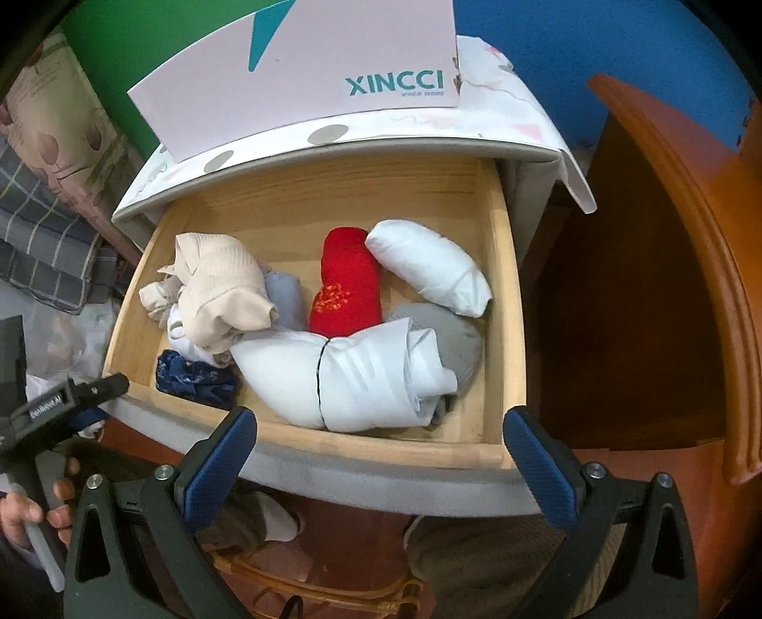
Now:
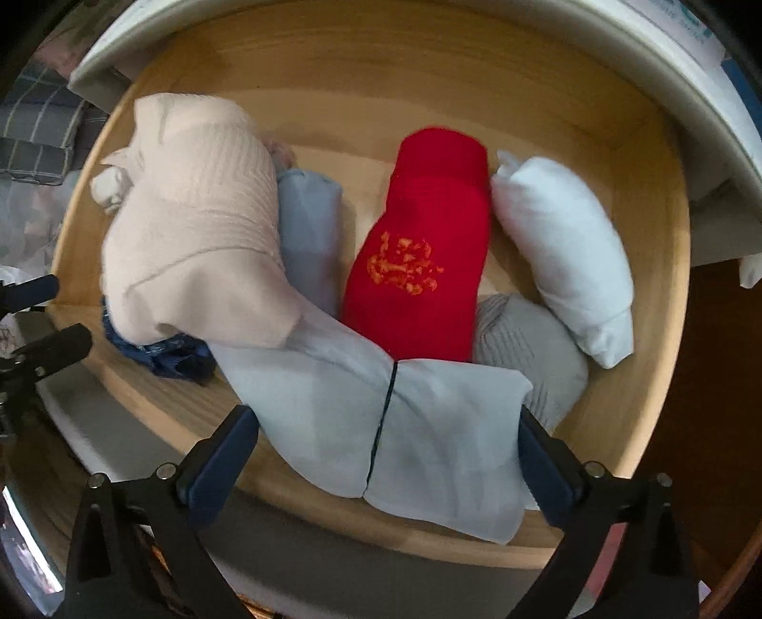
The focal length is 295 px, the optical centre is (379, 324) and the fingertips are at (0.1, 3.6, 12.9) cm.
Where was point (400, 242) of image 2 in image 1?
[327, 288]
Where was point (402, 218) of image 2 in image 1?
[326, 277]
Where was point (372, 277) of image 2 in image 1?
[317, 310]
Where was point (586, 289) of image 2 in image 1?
[428, 272]
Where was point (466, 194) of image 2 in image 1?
[357, 255]
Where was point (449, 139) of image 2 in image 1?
[346, 231]
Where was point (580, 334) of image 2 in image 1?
[450, 305]
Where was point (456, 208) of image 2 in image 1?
[352, 265]
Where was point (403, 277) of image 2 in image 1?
[331, 303]
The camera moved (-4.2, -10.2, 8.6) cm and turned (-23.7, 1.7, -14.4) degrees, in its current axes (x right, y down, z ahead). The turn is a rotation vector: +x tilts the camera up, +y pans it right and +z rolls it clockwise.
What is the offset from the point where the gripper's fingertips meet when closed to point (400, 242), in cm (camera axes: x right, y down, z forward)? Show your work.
In image 1: (327, 288)
Lens distortion: small
Without the rotation = (327, 288) rotated by (23.7, -1.7, 14.4) degrees = (338, 134)
Parallax in y = 134 - 242 = -108 px
Pixels from centre = 134 - 324 = -190 px
Depth = (focal length * move down - pixels from centre * move ahead) / parallax = (295 * (-10.2) - (-190) * 8.6) / (-108) = (-3009 - (-1634)) / (-108) = -1375 / (-108) = 12.7 cm
Right of the camera: about 1.0 cm
Down from the camera: about -3.7 cm
From the fingertips = (right, down, depth) - fingertips = (1.0, -3.7, 12.7) - (0.1, 3.6, 12.9) = (0.9, -7.3, -0.2) cm
Is that point where the fingertips would close? no
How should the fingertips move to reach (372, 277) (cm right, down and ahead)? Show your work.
In image 1: (317, 310)
Lens distortion: small
Without the rotation = (317, 310) rotated by (23.7, -1.7, 14.4) degrees = (322, 159)
Parallax in y = 159 - 277 = -118 px
Pixels from centre = 159 - 324 = -165 px
Depth = (focal length * move down - pixels from centre * move ahead) / parallax = (295 * (-10.2) - (-165) * 8.6) / (-118) = (-3009 - (-1419)) / (-118) = -1590 / (-118) = 13.5 cm
Right of the camera = (x - centre x) * depth / focal length = (372 - 379) * 13.5 / 295 = -0.3 cm
Down from the camera = (y - centre y) * depth / focal length = (277 - 324) * 13.5 / 295 = -2.2 cm
From the fingertips = (right, down, depth) - fingertips = (-0.3, -2.2, 13.5) - (0.1, 3.6, 12.9) = (-0.4, -5.8, 0.6) cm
Is that point where the fingertips would close? no
